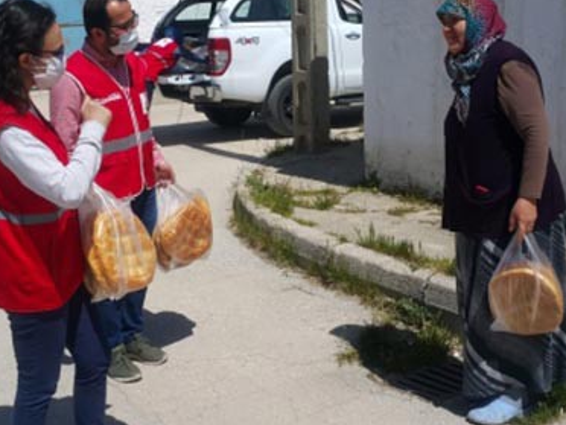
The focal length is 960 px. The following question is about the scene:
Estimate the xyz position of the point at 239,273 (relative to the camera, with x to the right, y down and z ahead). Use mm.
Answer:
(-292, 410, 6454)

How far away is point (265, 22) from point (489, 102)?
7.75 meters

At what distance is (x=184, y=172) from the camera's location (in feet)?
32.4

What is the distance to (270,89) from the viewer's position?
37.3 feet

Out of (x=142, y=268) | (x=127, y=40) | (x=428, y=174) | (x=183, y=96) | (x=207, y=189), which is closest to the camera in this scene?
(x=142, y=268)

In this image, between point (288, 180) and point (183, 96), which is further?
point (183, 96)

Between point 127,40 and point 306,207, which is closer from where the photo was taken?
point 127,40

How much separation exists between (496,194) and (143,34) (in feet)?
47.2

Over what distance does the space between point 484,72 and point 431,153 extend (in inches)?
136

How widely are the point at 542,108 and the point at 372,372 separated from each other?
168 cm

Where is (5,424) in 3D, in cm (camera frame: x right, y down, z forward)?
(-125, 95, 432)

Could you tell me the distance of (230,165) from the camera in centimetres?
1018

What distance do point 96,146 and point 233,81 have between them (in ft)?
26.6

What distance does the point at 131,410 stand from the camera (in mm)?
4438

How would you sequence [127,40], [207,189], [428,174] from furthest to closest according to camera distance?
[207,189]
[428,174]
[127,40]

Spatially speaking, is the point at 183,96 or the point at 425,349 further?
the point at 183,96

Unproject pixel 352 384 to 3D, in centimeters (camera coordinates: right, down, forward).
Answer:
(34, 84, 467)

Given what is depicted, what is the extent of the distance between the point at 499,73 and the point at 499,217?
23.4 inches

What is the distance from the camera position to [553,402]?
427 cm

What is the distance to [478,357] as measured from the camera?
13.9 feet

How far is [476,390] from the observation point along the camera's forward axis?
13.9 ft

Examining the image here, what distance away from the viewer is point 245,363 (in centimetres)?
495

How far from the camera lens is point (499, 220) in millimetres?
4006
